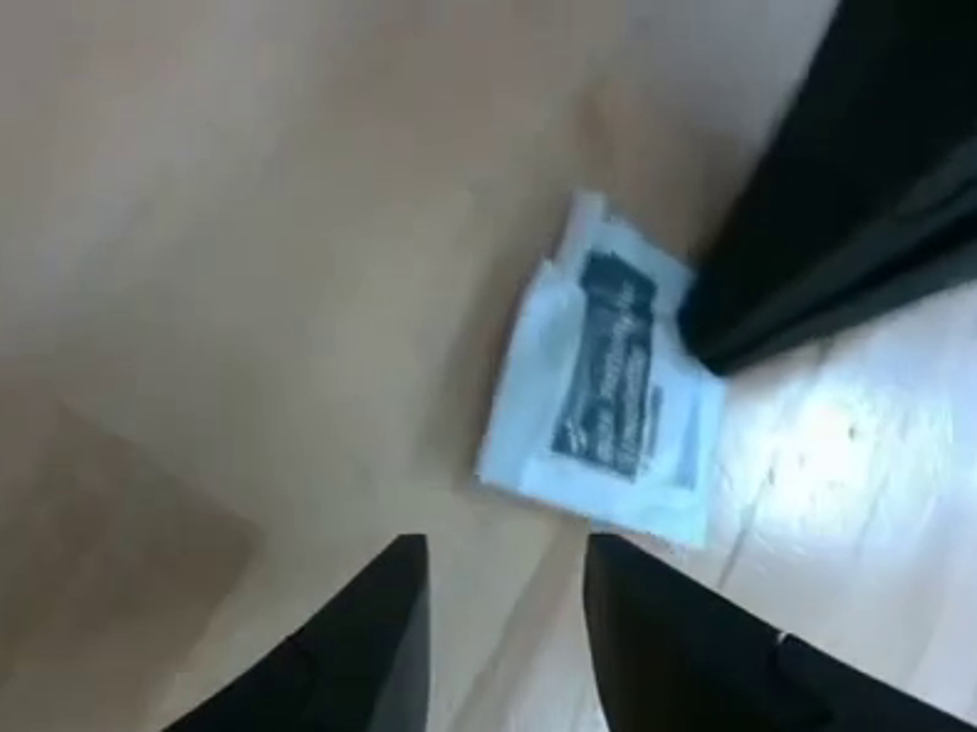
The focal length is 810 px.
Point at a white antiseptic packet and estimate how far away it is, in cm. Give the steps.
Position in the image: (597, 446)
Edges: (587, 515), (660, 251)
Apparent size = sqrt((660 - 587)^2 + (515 - 251)^2) = 274 px
Physical size ≈ 4.9 cm
Distance = focal length * physical size / apparent size = 810 * 4.9 / 274 = 14.5 cm
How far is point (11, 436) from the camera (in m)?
0.089
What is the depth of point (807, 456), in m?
0.174
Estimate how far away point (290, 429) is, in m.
0.108
